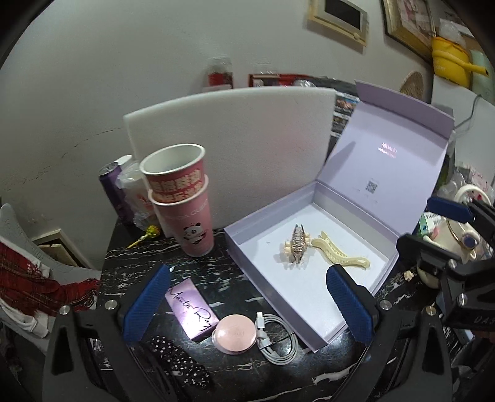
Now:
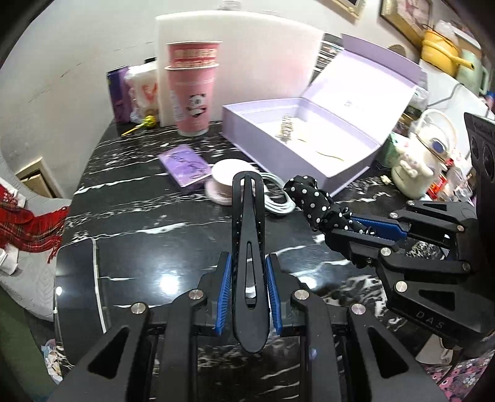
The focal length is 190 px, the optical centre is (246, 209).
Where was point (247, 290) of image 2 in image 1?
out of view
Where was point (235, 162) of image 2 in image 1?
[237, 319]
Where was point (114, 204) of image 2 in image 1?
hidden
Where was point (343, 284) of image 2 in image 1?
out of view
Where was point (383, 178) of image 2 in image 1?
[405, 275]
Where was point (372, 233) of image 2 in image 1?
out of view
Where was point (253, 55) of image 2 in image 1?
[252, 149]
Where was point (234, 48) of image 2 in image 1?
[226, 146]
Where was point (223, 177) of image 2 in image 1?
[225, 341]
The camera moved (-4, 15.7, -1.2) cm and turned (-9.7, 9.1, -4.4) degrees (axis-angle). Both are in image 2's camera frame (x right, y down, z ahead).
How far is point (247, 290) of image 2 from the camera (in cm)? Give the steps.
Match in image 1: out of view, so can't triangulate
Estimated depth ≈ 9.9 cm
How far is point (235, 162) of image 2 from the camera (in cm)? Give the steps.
Match in image 1: (237, 319)
Lens distortion: too large to triangulate
Estimated depth ≈ 23.4 cm
